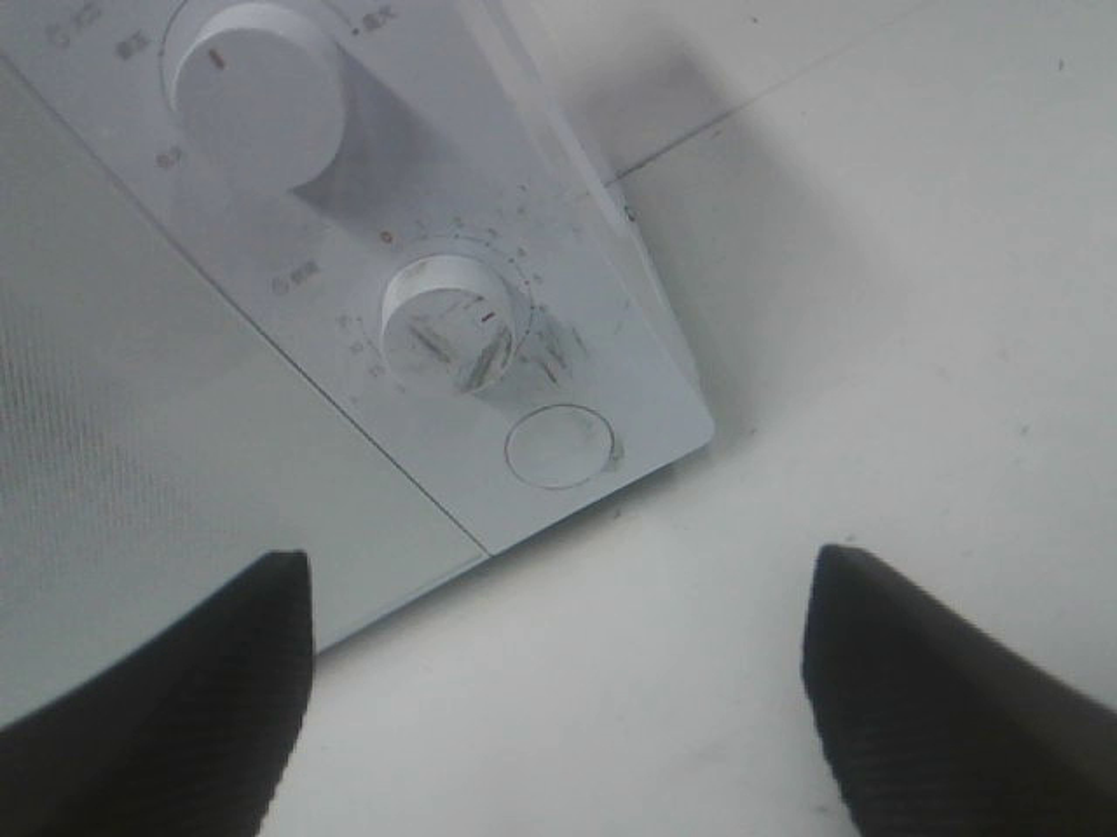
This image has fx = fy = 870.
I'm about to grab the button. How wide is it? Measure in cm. 3.6 centimetres.
